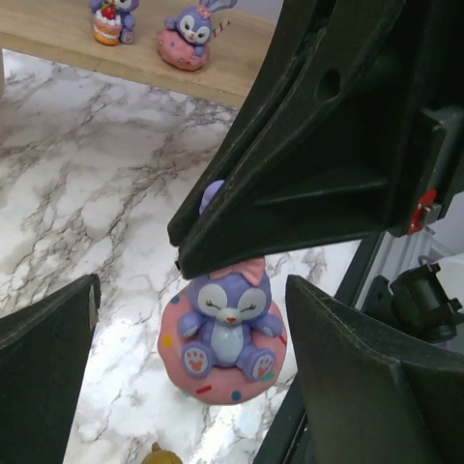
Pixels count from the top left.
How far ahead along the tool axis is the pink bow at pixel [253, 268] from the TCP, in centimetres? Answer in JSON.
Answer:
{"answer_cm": 0.6}
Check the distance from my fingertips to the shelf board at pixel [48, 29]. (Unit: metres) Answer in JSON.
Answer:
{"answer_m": 0.323}
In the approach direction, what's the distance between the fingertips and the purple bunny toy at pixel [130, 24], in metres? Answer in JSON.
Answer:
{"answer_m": 0.304}
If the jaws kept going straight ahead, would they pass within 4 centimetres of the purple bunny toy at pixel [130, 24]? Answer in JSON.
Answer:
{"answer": false}
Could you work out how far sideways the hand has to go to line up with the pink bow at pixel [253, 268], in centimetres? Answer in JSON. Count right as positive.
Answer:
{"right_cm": 2.5}
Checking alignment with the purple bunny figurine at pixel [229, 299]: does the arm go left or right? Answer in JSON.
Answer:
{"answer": "right"}
